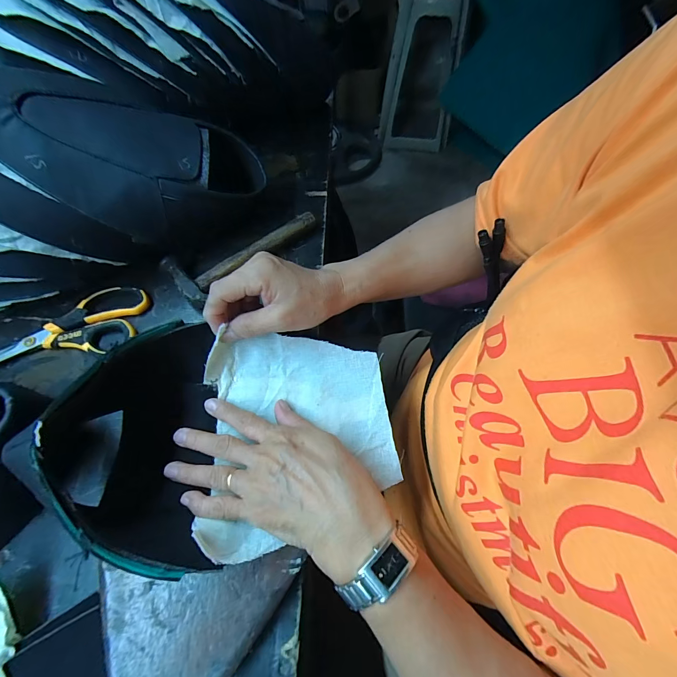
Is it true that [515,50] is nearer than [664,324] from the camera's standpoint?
No

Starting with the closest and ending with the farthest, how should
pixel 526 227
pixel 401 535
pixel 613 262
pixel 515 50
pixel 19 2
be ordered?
1. pixel 613 262
2. pixel 401 535
3. pixel 526 227
4. pixel 19 2
5. pixel 515 50

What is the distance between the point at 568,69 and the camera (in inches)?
54.55

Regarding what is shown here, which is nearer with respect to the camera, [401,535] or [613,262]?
[613,262]

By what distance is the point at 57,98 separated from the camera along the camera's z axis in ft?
1.004

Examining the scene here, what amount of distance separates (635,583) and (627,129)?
0.734 ft

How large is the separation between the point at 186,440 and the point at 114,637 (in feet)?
0.446

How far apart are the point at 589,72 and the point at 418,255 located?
1821 millimetres

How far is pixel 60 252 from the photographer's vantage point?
12.54 inches

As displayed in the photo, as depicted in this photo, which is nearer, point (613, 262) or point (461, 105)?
point (613, 262)

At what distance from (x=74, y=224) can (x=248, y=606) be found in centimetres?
36.3

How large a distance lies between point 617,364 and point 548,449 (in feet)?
0.196

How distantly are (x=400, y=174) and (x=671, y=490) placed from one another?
5.322 feet

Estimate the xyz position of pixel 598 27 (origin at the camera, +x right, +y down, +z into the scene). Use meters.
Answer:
(1.023, -1.225, 1.294)

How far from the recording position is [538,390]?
201mm

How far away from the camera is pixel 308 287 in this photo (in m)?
0.289

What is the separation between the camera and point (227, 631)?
0.232 meters

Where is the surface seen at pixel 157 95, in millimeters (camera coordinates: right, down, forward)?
(-224, -300, 405)

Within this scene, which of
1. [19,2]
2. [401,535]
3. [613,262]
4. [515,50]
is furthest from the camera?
[515,50]

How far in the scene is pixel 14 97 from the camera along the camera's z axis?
289mm

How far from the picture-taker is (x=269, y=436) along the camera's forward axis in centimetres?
25.9

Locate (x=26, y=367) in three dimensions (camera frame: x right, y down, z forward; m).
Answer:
(-0.329, 0.031, 0.346)

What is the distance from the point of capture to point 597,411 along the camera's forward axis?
0.570 feet
